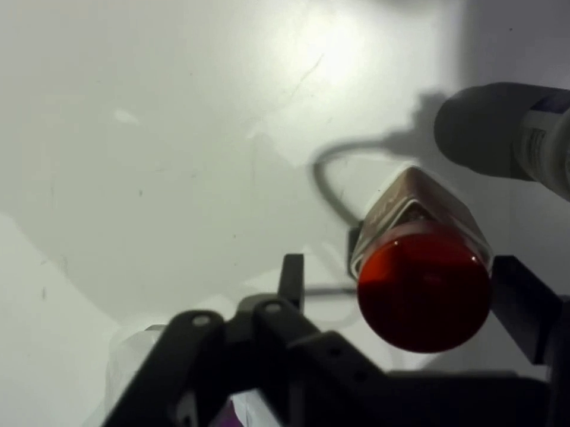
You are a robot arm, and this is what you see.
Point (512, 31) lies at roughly 20.2 cm from the camera.
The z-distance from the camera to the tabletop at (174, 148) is 26.6 cm.
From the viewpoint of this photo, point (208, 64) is 24.6 cm away.
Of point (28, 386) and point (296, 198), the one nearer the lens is point (296, 198).
